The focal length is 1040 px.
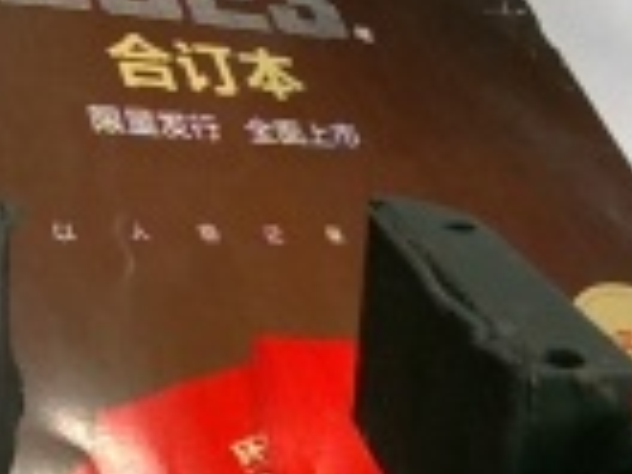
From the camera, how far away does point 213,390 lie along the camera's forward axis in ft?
0.506

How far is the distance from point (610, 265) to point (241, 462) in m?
0.104

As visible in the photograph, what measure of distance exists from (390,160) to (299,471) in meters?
0.075

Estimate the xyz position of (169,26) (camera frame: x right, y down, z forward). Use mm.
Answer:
(-28, -41, 199)

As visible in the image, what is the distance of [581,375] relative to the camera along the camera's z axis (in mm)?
76

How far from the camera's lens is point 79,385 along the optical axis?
0.468ft

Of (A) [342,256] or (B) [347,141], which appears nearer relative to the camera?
(A) [342,256]

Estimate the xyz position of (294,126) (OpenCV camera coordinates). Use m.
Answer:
(-0.005, -0.021, 0.200)

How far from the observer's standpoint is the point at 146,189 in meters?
0.171

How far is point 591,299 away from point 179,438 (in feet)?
0.325

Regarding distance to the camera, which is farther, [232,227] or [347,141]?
[347,141]

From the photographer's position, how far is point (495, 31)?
0.852 feet

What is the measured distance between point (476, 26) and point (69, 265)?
13.8 cm

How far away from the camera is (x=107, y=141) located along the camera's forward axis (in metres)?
0.173

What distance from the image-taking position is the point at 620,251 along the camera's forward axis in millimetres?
229

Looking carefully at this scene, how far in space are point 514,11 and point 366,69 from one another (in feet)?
0.212

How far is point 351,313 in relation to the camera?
0.178 m

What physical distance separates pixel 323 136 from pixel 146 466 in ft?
0.274

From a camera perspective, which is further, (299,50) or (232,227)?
(299,50)

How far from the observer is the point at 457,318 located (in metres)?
0.085

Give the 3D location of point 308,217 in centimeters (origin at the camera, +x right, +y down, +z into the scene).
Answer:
(-0.2, -0.3, 18.7)
